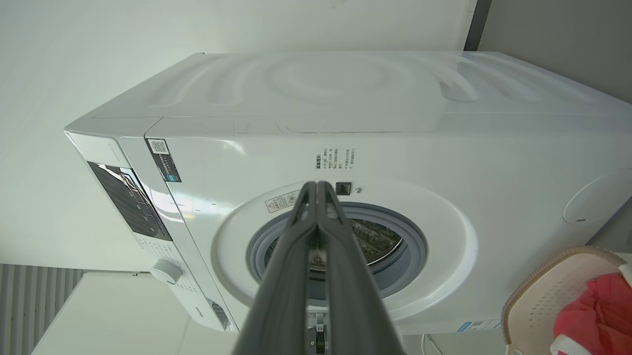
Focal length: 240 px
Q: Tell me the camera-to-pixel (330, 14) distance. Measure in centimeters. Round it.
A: roughly 72 cm
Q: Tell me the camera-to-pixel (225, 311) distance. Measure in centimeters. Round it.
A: roughly 57 cm
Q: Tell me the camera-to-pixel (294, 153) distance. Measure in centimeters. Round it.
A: roughly 30 cm
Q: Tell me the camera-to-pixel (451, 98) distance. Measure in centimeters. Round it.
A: roughly 37 cm
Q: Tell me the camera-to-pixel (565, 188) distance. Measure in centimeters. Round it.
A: roughly 33 cm
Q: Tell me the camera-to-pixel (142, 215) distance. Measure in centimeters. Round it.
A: roughly 38 cm
